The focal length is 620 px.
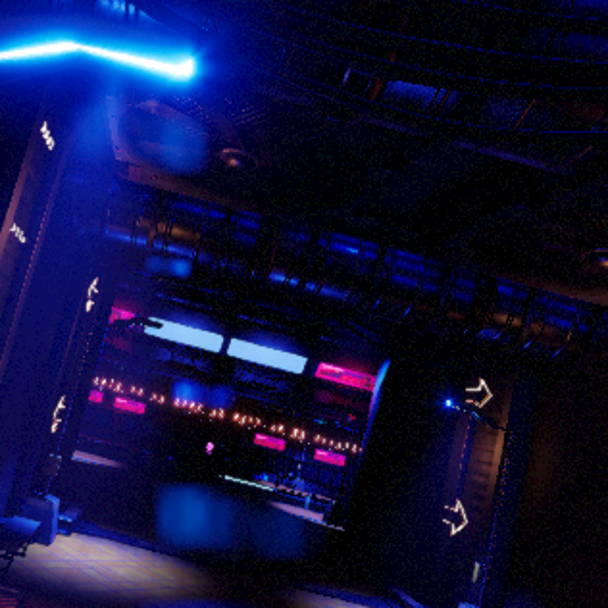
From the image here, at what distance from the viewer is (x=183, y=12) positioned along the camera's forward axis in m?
5.36

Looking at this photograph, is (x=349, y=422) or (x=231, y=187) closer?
(x=231, y=187)

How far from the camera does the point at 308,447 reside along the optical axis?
167 feet

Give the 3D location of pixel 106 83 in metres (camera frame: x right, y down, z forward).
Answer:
(-2.90, -3.22, 8.69)

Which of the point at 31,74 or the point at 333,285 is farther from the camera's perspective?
the point at 333,285

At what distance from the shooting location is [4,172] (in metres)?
8.33

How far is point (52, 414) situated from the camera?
17.8 m

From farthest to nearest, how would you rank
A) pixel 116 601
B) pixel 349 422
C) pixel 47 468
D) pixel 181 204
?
pixel 349 422, pixel 47 468, pixel 181 204, pixel 116 601

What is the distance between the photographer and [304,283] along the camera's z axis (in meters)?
13.9

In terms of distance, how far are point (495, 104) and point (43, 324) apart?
38.8ft

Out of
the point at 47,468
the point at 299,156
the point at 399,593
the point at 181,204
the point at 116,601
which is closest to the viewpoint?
the point at 299,156

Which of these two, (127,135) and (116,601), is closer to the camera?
(127,135)

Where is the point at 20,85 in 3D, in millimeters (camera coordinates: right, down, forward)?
(-4203, -3247, 8568)

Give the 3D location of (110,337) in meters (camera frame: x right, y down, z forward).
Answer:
(-11.72, 2.03, 35.58)

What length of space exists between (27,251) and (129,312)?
2456cm

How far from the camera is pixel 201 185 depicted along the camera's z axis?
477 inches

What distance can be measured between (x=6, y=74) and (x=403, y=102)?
371 centimetres

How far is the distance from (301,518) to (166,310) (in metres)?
13.5

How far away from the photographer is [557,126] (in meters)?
6.13

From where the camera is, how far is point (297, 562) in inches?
833

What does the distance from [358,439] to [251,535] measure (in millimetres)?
28679

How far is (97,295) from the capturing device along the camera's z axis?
62.6ft

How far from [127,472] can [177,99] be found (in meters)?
26.2
